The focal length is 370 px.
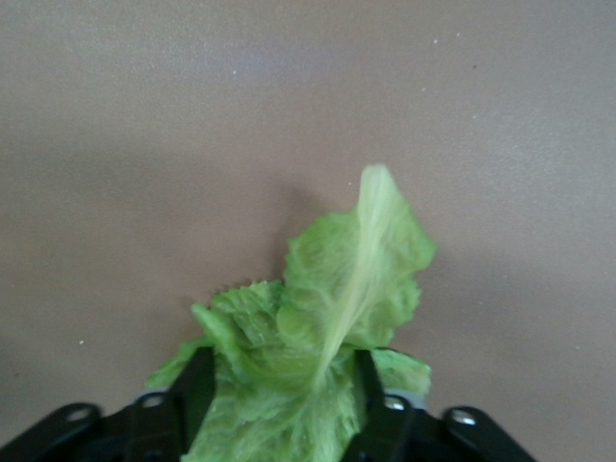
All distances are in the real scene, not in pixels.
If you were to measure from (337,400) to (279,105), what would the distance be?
117 millimetres

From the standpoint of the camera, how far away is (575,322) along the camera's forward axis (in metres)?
0.164

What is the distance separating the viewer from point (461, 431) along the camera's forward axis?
9.9cm

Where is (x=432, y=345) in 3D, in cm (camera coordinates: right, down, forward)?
(5.4, 5.0, 16.4)

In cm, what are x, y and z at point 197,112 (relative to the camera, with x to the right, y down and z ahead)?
(-4.4, -4.7, 14.4)

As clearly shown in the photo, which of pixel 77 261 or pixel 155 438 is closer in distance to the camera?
pixel 155 438

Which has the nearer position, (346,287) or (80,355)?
(346,287)

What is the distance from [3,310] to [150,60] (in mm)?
121

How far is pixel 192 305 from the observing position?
156 mm

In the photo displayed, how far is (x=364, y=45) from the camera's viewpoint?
0.141 m

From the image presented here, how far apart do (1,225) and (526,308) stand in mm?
224

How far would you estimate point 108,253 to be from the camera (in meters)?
0.153

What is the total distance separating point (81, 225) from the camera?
0.151m

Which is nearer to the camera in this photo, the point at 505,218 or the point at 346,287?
the point at 346,287

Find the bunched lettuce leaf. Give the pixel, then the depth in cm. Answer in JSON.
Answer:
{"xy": [352, 279], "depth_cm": 13.2}

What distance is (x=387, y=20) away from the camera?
0.460 feet

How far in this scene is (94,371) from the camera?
0.162 meters

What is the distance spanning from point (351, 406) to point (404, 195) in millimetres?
86
